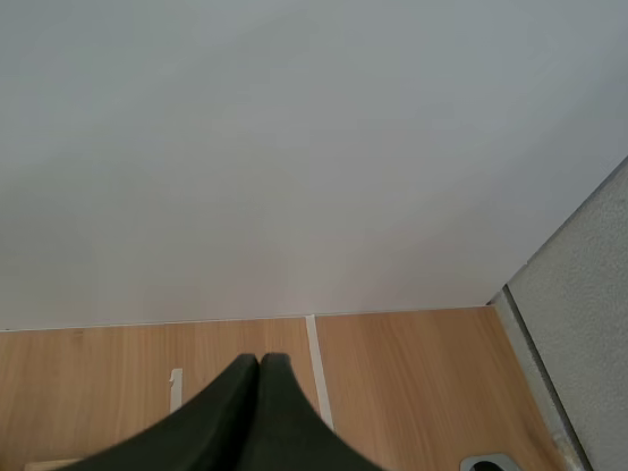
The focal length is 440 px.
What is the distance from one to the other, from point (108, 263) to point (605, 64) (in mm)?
448

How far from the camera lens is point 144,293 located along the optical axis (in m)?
0.470

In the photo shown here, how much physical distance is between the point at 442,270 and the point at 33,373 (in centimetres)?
47.7

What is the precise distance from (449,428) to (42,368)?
0.463 m

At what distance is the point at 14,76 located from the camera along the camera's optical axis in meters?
0.260

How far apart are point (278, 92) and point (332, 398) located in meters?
0.354

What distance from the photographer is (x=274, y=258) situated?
1.485 ft

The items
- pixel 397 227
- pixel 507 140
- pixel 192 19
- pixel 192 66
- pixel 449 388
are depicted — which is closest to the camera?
pixel 192 19

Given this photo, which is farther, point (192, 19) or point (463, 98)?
point (463, 98)

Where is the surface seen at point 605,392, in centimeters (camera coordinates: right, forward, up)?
(29.9, 44.2, -16.1)

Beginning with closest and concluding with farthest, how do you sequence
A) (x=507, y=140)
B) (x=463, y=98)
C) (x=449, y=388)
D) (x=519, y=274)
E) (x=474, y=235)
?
(x=463, y=98), (x=507, y=140), (x=474, y=235), (x=449, y=388), (x=519, y=274)

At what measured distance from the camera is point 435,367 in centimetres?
54.7

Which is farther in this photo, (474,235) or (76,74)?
(474,235)

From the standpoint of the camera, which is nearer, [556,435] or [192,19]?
[192,19]

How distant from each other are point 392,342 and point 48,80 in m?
0.456

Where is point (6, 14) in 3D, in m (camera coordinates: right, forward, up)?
(-0.163, 0.234, 0.117)

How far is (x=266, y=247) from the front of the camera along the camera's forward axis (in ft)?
1.430

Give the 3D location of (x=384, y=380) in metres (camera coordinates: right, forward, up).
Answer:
(0.086, 0.526, -0.176)

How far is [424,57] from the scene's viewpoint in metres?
0.294

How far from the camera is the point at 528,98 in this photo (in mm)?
336

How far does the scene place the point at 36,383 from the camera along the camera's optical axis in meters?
0.462

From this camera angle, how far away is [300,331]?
549 millimetres

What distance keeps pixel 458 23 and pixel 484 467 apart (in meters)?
0.453
